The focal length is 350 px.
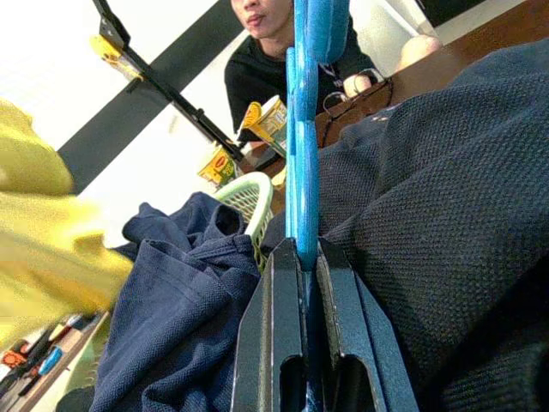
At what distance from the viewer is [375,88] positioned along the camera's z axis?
54.6 cm

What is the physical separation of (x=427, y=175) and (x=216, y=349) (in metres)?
0.14

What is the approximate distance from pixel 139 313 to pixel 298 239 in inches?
6.75

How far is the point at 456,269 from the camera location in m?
0.08

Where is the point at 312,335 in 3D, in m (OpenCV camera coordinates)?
(0.009, 0.032, 0.084)

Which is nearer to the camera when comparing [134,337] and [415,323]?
[415,323]

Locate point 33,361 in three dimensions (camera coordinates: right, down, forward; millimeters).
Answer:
(-634, 416, 909)

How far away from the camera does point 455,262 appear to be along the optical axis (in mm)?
78

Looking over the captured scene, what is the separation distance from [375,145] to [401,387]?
0.10 m

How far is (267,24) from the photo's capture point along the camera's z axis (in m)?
0.86

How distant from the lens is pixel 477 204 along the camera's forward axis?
7.9cm

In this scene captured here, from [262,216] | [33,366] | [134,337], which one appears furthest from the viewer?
[33,366]

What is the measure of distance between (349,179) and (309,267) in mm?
65

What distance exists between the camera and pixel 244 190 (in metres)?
0.44

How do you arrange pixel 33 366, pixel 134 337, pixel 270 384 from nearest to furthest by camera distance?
pixel 270 384 < pixel 134 337 < pixel 33 366

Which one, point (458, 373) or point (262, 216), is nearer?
point (458, 373)

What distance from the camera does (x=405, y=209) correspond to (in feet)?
0.31

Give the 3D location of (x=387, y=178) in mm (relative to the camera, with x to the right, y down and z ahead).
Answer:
(39, -9, 121)

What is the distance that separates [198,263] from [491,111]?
0.20m

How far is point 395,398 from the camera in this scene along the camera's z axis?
2.34 inches

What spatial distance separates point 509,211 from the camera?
0.07m

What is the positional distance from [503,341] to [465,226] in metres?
0.03

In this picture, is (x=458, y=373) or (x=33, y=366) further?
(x=33, y=366)
